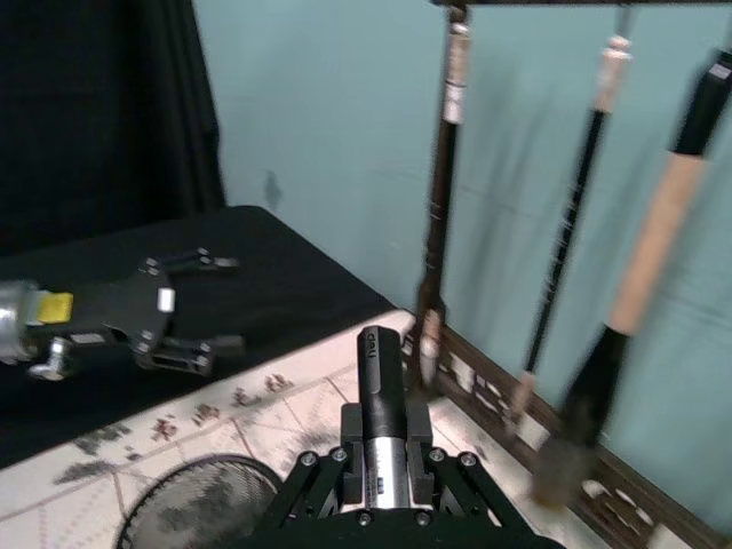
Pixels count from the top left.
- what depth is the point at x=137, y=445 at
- 371 mm
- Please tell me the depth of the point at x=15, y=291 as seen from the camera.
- 315 mm
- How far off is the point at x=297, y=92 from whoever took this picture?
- 569 mm
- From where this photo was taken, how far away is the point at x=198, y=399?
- 409 mm
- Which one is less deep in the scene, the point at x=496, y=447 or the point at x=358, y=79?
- the point at x=496, y=447
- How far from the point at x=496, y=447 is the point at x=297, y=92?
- 469 mm
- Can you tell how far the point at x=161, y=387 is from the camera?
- 418 mm
